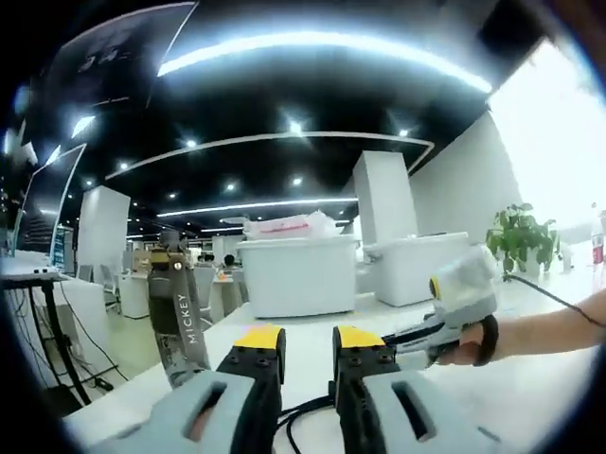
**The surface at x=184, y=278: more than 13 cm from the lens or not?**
Yes.

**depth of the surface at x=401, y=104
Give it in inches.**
86.7

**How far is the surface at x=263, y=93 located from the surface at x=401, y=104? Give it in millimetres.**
1903

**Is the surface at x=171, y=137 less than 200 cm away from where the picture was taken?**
No.

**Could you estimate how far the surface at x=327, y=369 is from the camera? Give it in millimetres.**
291

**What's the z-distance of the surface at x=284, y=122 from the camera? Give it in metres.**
2.642

